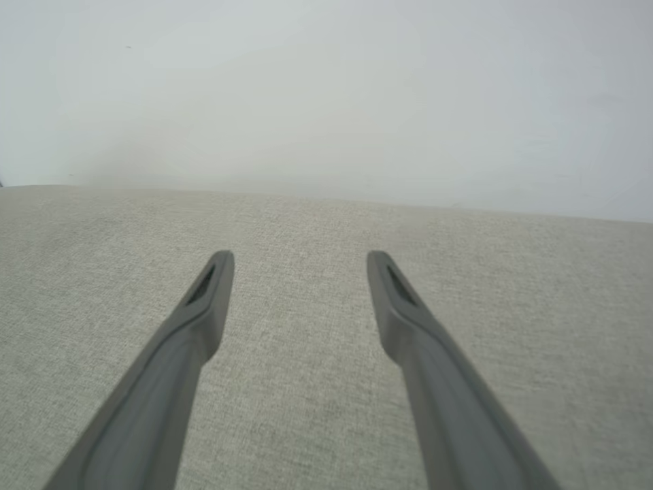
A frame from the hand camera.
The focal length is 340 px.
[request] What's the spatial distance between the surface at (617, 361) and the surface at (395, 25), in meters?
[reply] 0.402
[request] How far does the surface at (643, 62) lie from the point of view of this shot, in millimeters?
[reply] 376
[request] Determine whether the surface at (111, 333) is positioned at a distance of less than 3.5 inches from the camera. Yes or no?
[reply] No.
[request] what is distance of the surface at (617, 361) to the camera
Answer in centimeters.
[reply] 18.3
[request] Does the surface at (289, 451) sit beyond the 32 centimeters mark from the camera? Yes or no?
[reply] No.
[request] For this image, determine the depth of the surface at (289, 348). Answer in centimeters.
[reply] 19.0
